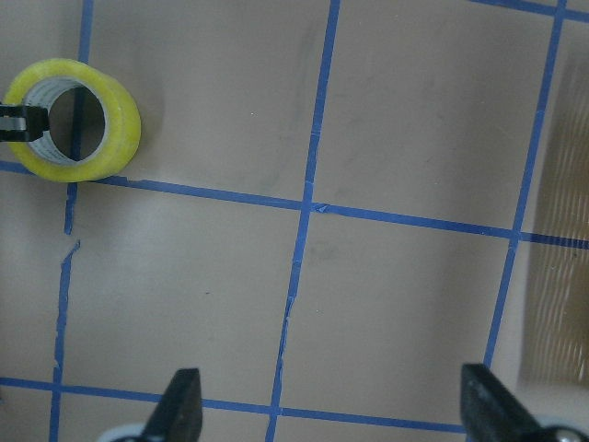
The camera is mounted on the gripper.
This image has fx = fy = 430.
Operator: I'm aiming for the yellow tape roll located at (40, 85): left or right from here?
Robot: Left.
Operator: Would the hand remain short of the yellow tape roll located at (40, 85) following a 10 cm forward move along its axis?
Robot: Yes.
